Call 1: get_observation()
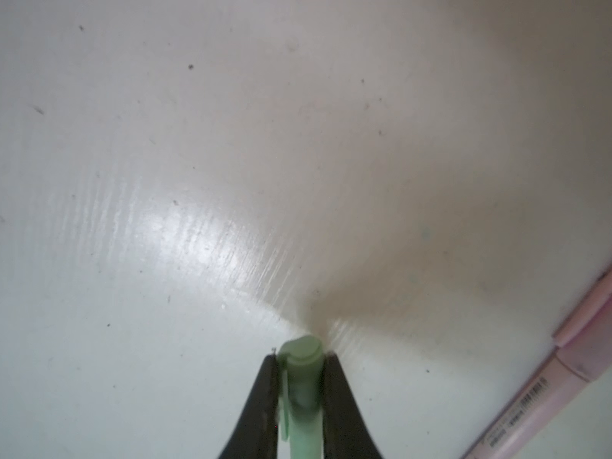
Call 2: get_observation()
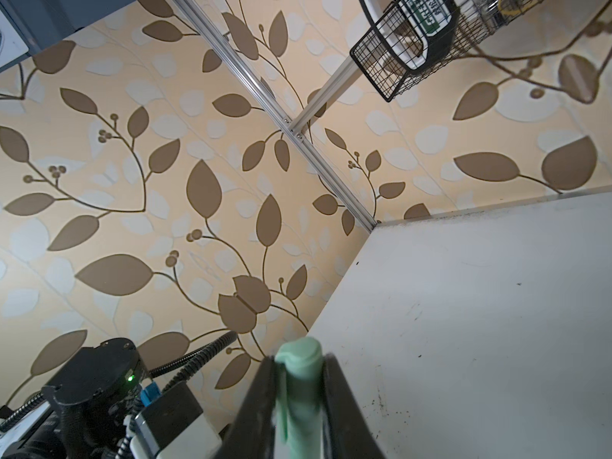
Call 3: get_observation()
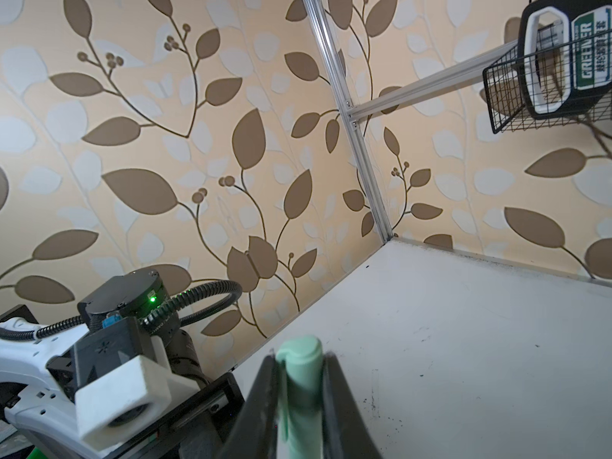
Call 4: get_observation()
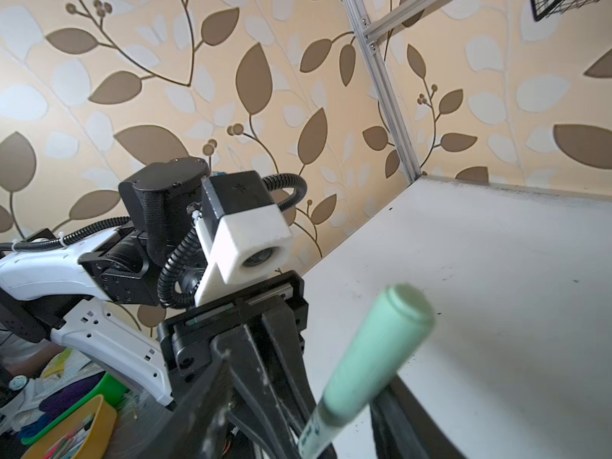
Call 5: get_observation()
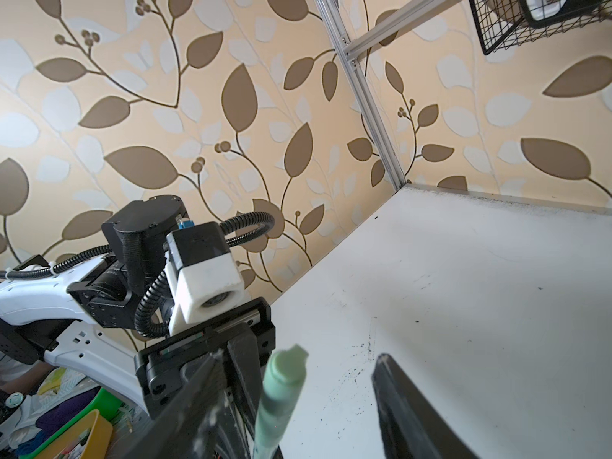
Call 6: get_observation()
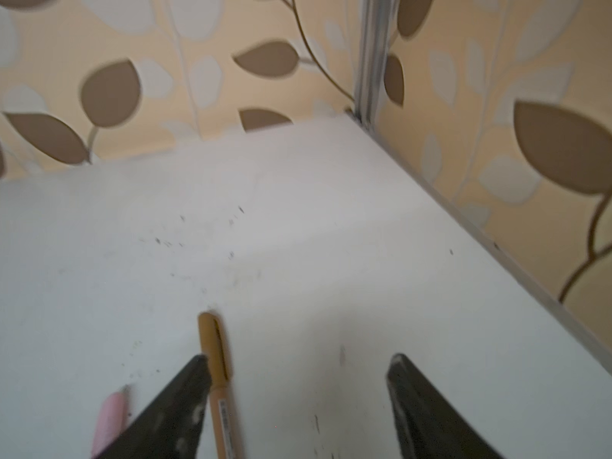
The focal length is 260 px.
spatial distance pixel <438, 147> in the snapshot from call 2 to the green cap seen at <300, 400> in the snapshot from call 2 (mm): 618
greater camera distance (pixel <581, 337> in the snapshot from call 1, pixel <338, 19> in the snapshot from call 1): pixel <581, 337> in the snapshot from call 1
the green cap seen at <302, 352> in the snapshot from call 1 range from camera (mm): 86
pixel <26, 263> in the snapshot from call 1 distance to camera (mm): 104
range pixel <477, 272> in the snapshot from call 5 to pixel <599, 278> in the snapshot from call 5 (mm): 148
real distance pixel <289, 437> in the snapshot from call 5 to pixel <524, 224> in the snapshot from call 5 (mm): 570
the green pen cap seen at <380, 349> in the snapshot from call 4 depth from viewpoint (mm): 60
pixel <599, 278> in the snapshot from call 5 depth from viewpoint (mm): 382
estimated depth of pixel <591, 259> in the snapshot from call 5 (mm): 406
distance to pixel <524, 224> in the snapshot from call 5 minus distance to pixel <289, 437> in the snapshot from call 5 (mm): 67
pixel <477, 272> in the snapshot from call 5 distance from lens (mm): 488
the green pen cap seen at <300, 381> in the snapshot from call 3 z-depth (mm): 83
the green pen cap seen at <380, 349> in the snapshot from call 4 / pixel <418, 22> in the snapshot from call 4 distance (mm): 736
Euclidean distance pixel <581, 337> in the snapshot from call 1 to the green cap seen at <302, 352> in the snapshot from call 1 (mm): 119
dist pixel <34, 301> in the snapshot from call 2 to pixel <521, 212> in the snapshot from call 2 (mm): 1026
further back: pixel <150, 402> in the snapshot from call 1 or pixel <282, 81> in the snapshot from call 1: pixel <150, 402> in the snapshot from call 1
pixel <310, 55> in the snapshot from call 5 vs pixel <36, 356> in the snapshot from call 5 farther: pixel <310, 55> in the snapshot from call 5
